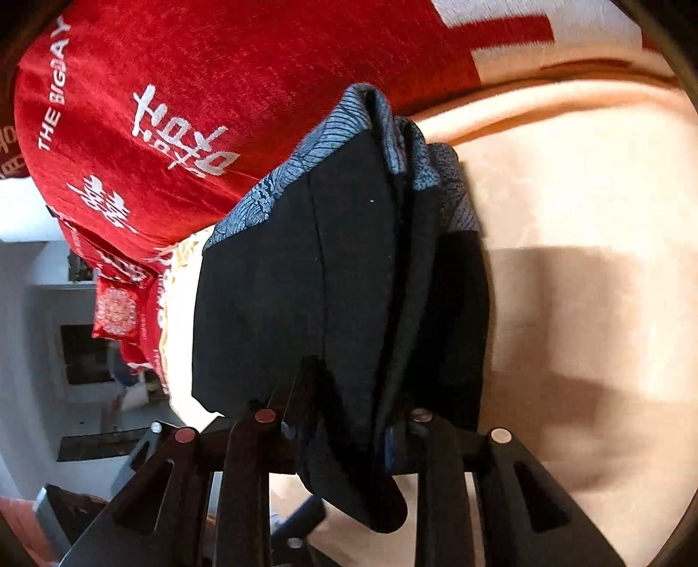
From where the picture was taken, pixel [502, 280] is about 12.7cm away.
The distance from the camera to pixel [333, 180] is 10.0cm.
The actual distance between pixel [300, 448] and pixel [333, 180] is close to 9.6cm.
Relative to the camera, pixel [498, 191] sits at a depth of 12.7cm.
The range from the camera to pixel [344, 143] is 9.6cm.
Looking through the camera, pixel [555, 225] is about 10.4cm away.
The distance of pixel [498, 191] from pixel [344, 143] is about 9.5cm.
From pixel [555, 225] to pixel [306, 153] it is 13.3cm.
